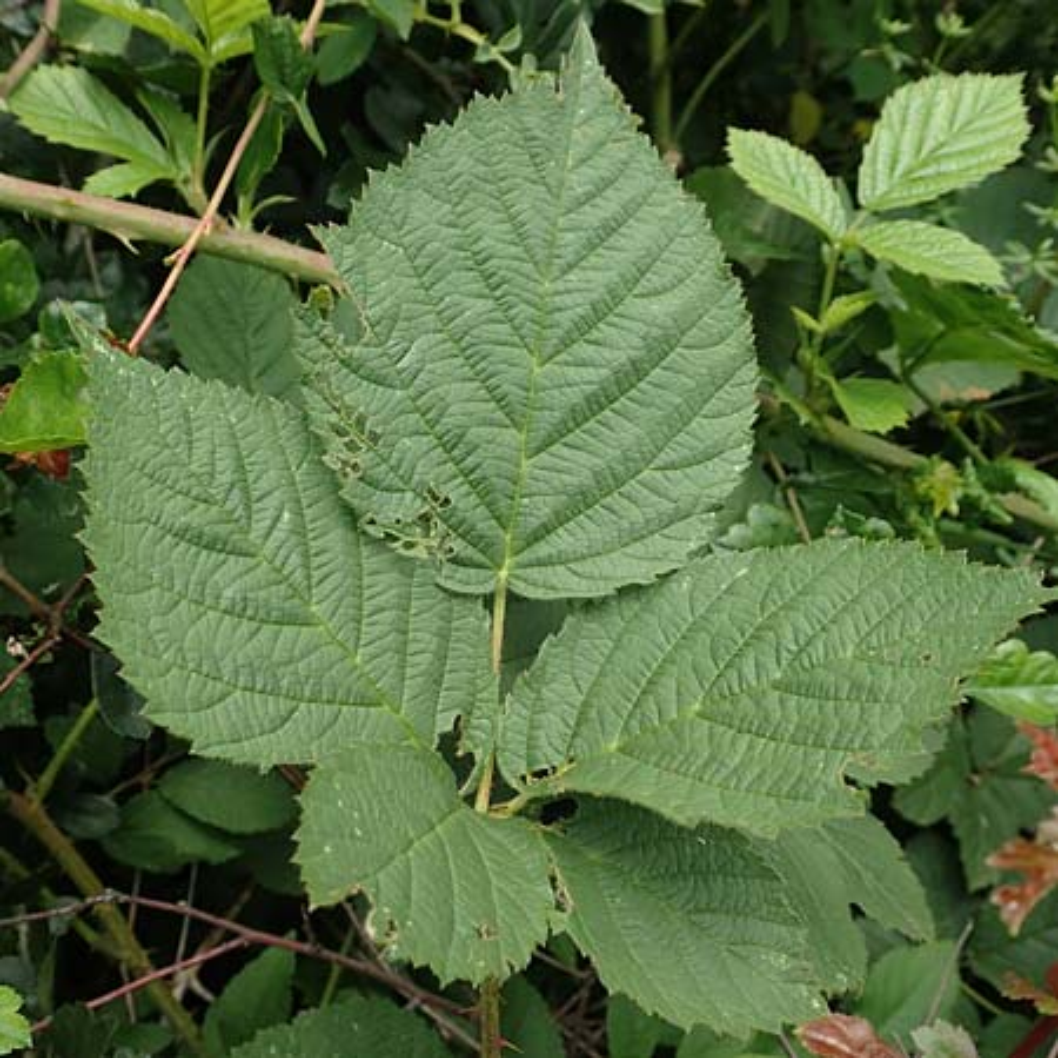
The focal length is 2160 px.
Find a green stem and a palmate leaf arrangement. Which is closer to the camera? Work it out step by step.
Green stem: pixel (661, 81), depth ≈ 51.0 cm
Palmate leaf arrangement: pixel (516, 497), depth ≈ 34.0 cm
Compare the depths: 34.0 < 51.0
Closer: palmate leaf arrangement
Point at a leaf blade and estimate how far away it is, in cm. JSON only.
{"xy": [259, 579], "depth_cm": 32.2}
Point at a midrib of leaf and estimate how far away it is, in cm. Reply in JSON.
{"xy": [534, 351], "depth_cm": 33.8}
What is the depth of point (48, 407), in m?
0.336
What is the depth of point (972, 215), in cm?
51.0
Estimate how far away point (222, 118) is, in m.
0.455
